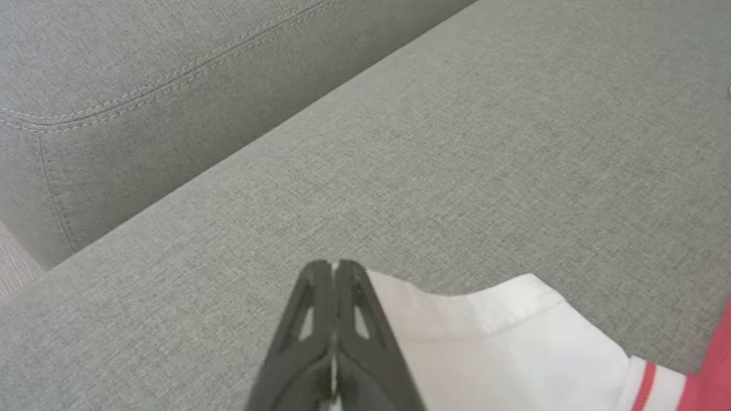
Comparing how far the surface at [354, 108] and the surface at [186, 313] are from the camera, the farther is the surface at [354, 108].
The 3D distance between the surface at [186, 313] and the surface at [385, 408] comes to 14.7 centimetres.
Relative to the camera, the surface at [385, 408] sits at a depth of 6.9 centimetres.
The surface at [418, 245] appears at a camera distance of 21.3 centimetres.
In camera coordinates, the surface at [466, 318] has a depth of 18.9 centimetres.
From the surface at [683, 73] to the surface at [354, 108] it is 18.8 centimetres.
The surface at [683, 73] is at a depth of 29.2 centimetres.
